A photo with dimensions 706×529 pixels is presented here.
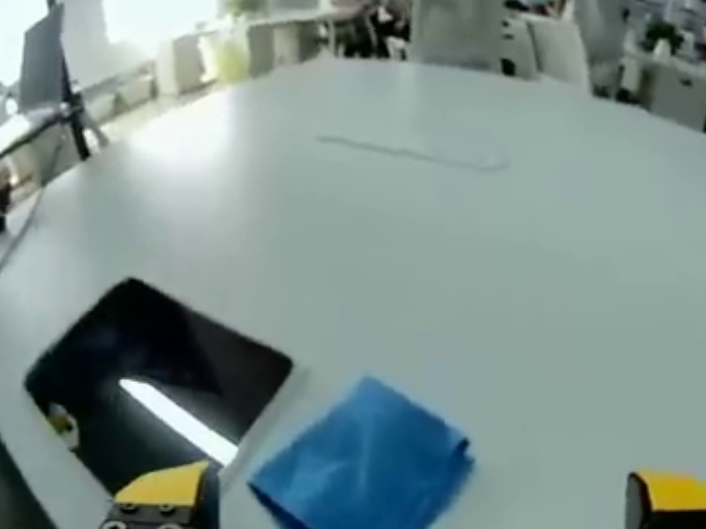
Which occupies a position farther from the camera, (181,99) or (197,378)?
(181,99)

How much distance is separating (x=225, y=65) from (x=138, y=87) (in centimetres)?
131.5

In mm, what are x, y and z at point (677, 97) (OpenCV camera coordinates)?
(2005, -1124, 1886)

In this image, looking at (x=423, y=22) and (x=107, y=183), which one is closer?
(x=107, y=183)

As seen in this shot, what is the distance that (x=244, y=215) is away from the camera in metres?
0.459

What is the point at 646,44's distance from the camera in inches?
84.17

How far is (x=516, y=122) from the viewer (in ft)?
2.197

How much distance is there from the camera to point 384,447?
0.713ft

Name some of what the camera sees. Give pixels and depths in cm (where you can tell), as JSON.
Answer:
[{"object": "large white table", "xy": [539, 260], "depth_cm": 36.2}, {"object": "mirror", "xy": [156, 372]}, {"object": "cleaning cloth", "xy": [362, 478], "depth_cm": 20.3}]

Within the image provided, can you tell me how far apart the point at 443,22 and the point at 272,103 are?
1.534 meters

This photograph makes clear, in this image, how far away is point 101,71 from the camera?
372.1 centimetres

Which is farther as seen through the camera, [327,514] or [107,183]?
[107,183]

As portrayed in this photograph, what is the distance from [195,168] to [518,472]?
56.9 centimetres

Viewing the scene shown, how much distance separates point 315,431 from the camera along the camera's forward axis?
0.233 metres

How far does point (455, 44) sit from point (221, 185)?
1882 millimetres

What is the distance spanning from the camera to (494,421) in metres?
0.239

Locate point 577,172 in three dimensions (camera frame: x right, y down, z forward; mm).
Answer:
(309, -135, 512)

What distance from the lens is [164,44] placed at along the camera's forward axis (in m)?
3.903
